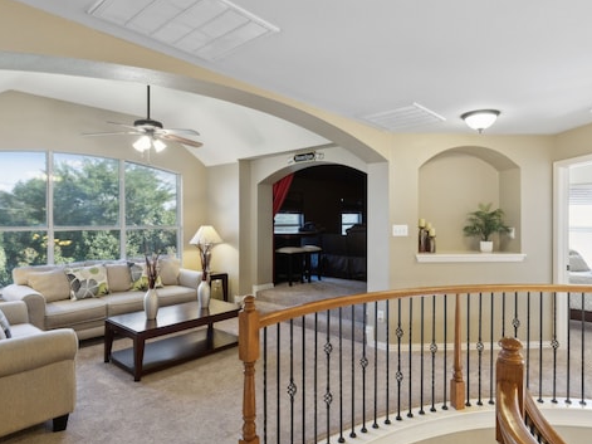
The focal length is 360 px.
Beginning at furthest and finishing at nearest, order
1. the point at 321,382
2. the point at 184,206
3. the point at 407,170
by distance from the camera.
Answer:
the point at 184,206 > the point at 407,170 > the point at 321,382

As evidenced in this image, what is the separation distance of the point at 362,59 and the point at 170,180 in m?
4.72

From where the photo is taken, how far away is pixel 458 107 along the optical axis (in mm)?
3017

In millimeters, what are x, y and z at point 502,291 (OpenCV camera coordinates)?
(1665, 557, 2801)

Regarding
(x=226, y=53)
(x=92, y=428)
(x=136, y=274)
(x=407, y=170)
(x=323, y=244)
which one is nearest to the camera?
(x=226, y=53)

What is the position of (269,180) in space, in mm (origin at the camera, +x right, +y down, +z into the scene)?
(-428, -696, 6077)

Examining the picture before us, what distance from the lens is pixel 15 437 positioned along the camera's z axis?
247cm

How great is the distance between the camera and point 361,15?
1.73 metres

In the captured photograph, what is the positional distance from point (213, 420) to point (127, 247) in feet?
12.7

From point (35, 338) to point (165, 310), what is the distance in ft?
5.53

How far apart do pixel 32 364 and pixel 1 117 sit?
3.77 metres

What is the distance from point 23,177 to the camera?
489 centimetres

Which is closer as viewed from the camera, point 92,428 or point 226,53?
point 226,53

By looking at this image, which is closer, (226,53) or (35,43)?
(35,43)

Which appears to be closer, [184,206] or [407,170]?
[407,170]

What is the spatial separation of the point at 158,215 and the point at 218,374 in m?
3.47

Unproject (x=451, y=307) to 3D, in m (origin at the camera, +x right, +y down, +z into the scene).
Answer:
(1.76, 0.96, 3.95)

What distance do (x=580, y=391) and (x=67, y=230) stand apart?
244 inches

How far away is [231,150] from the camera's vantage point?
586cm

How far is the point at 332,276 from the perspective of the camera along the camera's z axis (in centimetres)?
731

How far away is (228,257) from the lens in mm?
6095

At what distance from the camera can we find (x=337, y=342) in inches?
159

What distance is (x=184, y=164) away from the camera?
20.5ft
